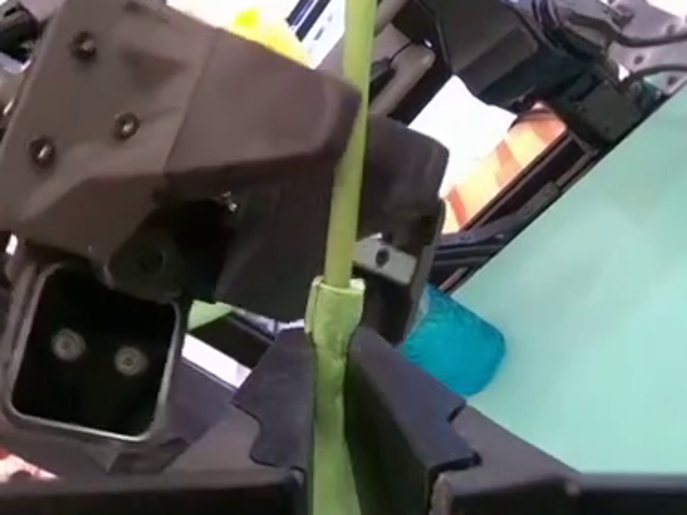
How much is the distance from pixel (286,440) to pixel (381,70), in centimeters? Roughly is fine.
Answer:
Roughly 88 cm.
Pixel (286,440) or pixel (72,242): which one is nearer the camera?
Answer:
Pixel (286,440), by the look of it.
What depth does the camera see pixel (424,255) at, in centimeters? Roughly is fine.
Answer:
19 cm, roughly.
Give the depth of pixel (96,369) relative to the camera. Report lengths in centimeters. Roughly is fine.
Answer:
14 cm from the camera.
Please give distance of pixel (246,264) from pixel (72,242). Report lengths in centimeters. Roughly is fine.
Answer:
About 4 cm.
